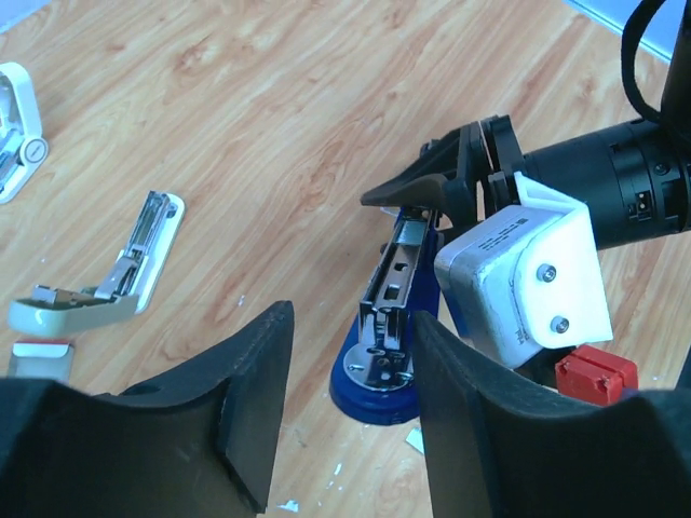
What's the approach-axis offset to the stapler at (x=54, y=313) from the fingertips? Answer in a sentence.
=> The remaining forward travel before the fingers are even with the stapler at (x=54, y=313) is 3.7 centimetres.
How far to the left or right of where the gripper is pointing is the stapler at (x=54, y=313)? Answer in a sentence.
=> Lining my fingers up with the stapler at (x=54, y=313) takes a sideways move of 15.9 centimetres left.
